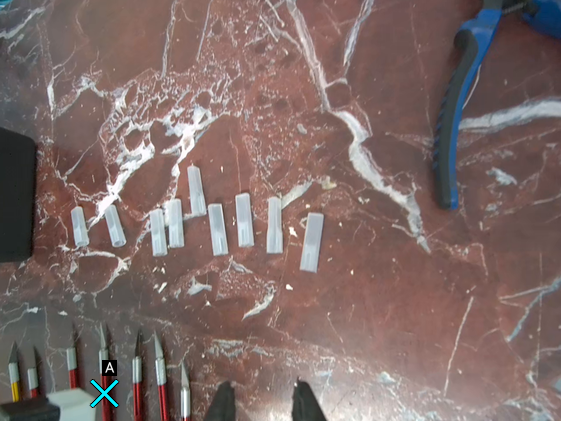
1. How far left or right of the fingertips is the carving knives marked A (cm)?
left 15.6 cm
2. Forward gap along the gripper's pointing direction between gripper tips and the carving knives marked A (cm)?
~12.8 cm
